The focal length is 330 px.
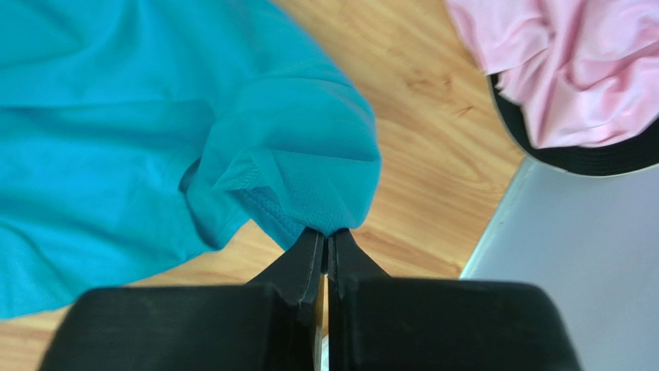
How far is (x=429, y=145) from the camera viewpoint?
35.9 centimetres

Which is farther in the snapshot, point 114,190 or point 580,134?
point 580,134

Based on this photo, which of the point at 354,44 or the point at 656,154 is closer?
the point at 354,44

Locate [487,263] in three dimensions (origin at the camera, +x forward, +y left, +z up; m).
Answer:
(0.427, -0.210, -0.102)

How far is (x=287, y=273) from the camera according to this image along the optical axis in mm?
83

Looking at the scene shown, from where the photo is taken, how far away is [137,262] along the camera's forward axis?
301mm

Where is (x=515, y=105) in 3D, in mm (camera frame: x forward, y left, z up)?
(363, -210, 87)

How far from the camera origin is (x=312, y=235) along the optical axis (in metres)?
0.116

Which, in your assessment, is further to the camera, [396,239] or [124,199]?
[396,239]

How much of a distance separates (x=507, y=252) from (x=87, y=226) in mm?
473

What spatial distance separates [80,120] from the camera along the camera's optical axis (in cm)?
26.6

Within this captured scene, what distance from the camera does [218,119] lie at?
27.0cm

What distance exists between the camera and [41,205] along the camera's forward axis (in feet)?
0.905

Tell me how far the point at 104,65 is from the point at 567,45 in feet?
1.318

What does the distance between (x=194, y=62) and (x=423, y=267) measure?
32.8 cm

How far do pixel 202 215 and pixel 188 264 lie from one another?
54mm

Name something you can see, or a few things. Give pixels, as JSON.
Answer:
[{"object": "teal cloth", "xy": [294, 147]}]

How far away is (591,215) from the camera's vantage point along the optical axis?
37.8 cm
